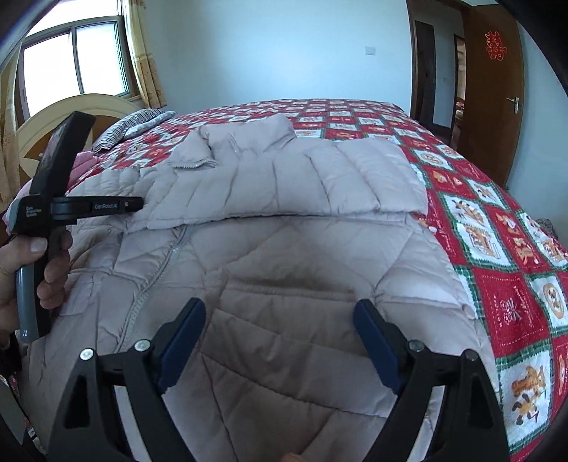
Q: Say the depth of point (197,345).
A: 109 mm
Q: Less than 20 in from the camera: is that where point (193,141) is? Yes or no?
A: yes
